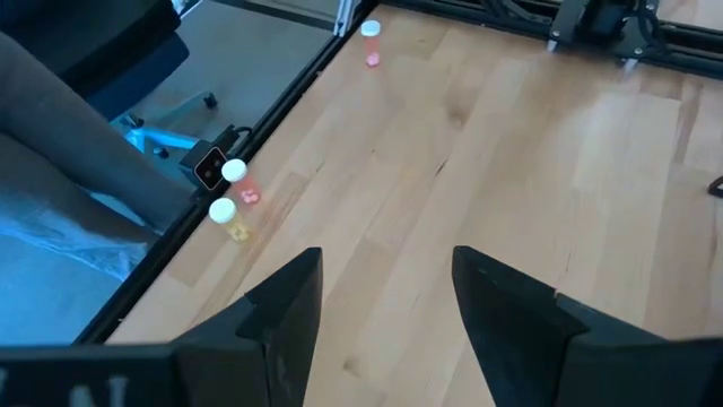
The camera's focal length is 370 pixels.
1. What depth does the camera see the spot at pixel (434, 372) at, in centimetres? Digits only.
33.9
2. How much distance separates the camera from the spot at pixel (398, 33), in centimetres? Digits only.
60.4
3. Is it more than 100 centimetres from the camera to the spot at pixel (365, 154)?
No
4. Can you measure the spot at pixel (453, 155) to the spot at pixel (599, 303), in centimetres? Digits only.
22.5
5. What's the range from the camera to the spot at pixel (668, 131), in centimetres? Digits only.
44.9
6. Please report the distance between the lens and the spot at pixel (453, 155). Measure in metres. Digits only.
0.463
